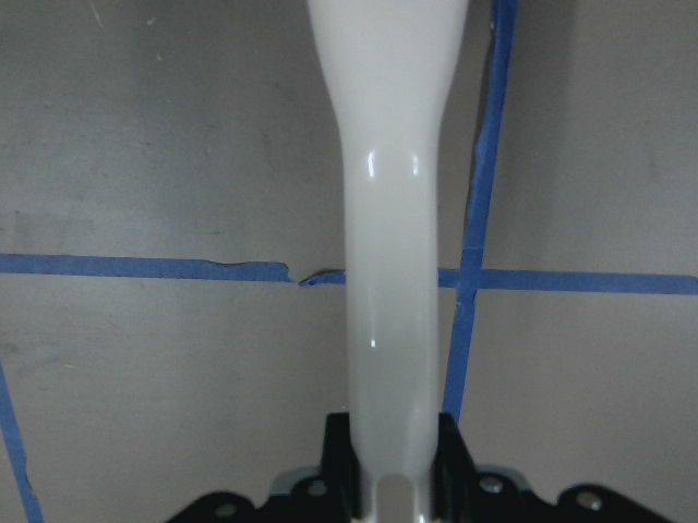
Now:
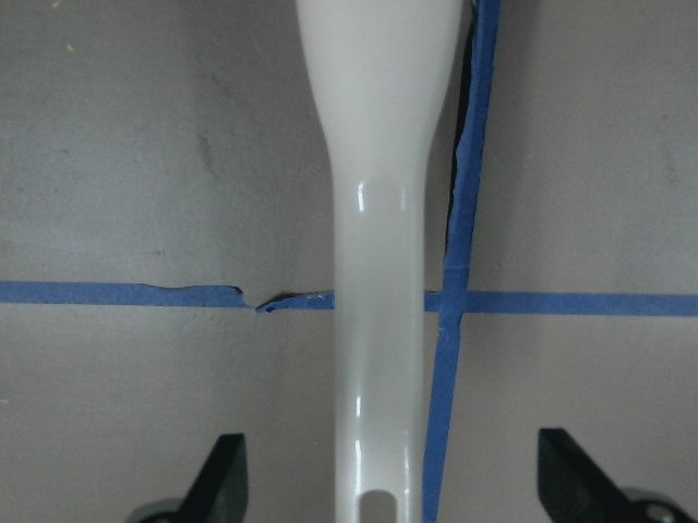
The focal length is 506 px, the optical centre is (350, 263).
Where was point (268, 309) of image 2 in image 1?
[310, 284]
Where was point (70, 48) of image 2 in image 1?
[158, 58]
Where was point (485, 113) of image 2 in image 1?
[500, 117]
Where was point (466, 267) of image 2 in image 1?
[481, 248]
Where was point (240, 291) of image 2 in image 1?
[286, 267]
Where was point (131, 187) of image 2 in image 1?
[200, 175]
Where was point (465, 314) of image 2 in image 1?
[479, 290]
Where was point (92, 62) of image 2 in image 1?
[176, 70]
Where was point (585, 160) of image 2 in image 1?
[581, 157]
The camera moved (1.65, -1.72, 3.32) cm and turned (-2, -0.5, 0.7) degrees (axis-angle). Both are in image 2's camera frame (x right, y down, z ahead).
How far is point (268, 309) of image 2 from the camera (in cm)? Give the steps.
Same point in image 1: (310, 284)
Lens distortion: small
Corrected for the turn = (310, 284) rotated by (2, 0.5, -0.7) degrees = (315, 267)
Parallax in x = 315 - 268 = 47 px
Pixels from centre = 315 - 350 = -35 px
Depth = (focal length * move right - pixels from centre * move ahead) / parallax = (506 * 1.65 - (-35) * 3.32) / 47 = (834.9 - (-116.2)) / 47 = 951.1 / 47 = 20.2 cm
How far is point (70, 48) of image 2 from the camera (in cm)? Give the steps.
Same point in image 1: (158, 58)
Lens distortion: small
Corrected for the turn = (158, 58) rotated by (2, 0.5, -0.7) degrees = (158, 40)
Parallax in x = 158 - 70 = 88 px
Pixels from centre = 158 - 350 = -192 px
Depth = (focal length * move right - pixels from centre * move ahead) / parallax = (506 * 1.65 - (-192) * 3.32) / 88 = (834.9 - (-637.44)) / 88 = 1472.34 / 88 = 16.7 cm
